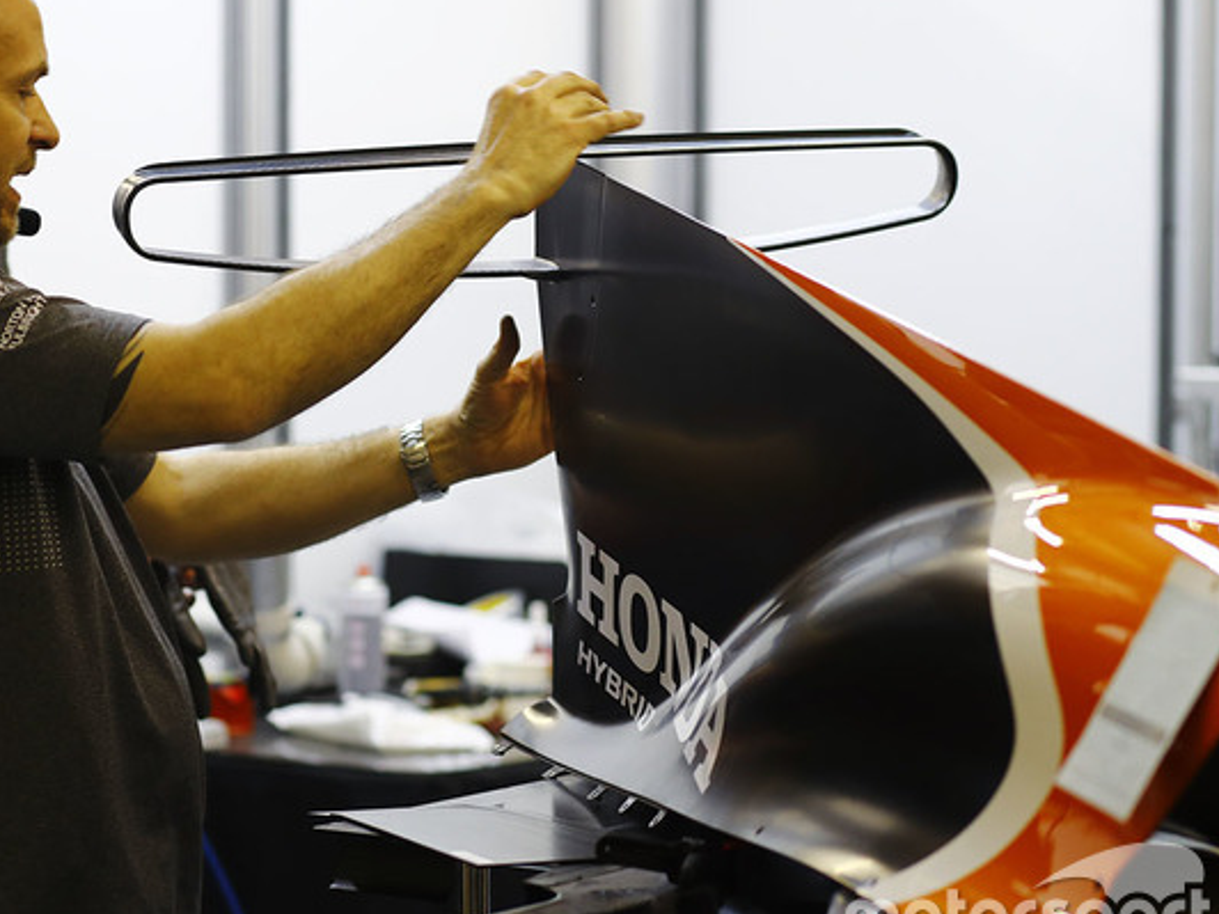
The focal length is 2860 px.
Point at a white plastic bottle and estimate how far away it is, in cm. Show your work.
Position in the image: (363, 635)
Edge pixels: (358, 692), (365, 564)
Size in the image = √((365 − 358)² + (692 − 564)²) = 128 px
Actual size ≈ 17.3 cm
Distance = focal length × actual size / size in the image = 2860 × 17.3 / 128 = 386.5 cm
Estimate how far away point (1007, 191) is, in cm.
479.0
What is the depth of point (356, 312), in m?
1.99
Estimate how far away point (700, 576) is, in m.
2.00
